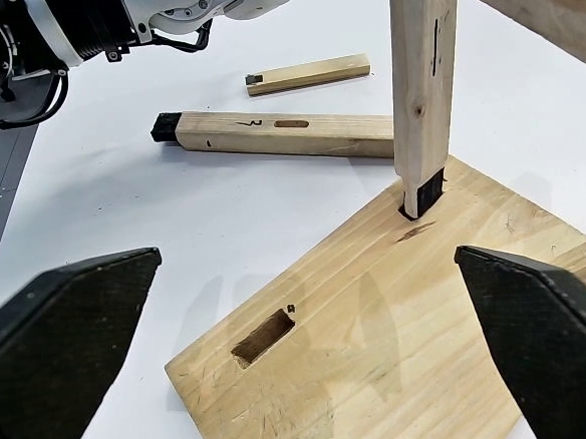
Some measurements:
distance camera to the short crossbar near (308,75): 33.4 cm
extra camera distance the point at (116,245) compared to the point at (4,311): 19.2 cm
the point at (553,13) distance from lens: 11.0 cm
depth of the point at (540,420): 6.0 cm
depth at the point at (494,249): 18.3 cm
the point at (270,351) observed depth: 16.3 cm
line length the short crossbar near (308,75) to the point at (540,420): 33.8 cm
